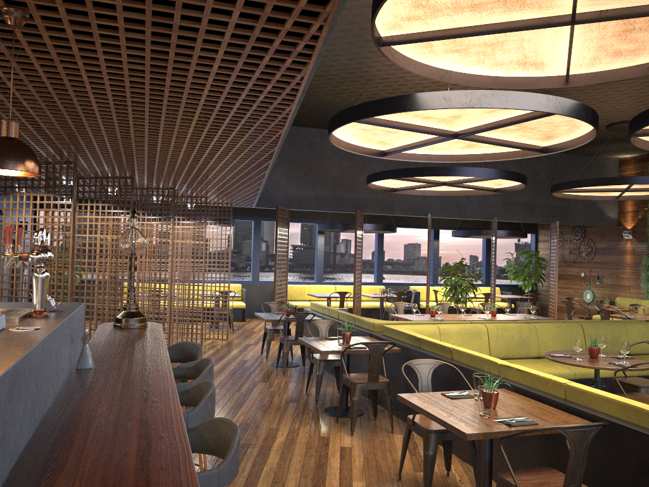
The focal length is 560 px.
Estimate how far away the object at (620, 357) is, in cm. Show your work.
Endpoints: (609, 356), (635, 358)
True size ≈ 27.5 cm
Size in pixels = √((635 - 609)² + (358 - 356)²) = 26 px
Depth = focal length · true size / size in pixels = 560 · 27.5 / 26 = 592.3 cm
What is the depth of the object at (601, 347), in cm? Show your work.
Endpoints: (602, 336), (603, 356)
True size ≈ 21.9 cm
Size in pixels = √((603 - 602)² + (356 - 336)²) = 20 px
Depth = focal length · true size / size in pixels = 560 · 21.9 / 20 = 613.2 cm
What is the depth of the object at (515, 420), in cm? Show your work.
Endpoints: (494, 419), (537, 423)
True size ≈ 26.1 cm
Size in pixels = √((537 - 494)² + (423 - 419)²) = 43 px
Depth = focal length · true size / size in pixels = 560 · 26.1 / 43 = 339.9 cm
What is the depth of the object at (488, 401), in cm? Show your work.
Endpoints: (488, 388), (482, 417)
True size ≈ 18.0 cm
Size in pixels = √((488 - 482)² + (417 - 388)²) = 30 px
Depth = focal length · true size / size in pixels = 560 · 18.0 / 30 = 336.0 cm
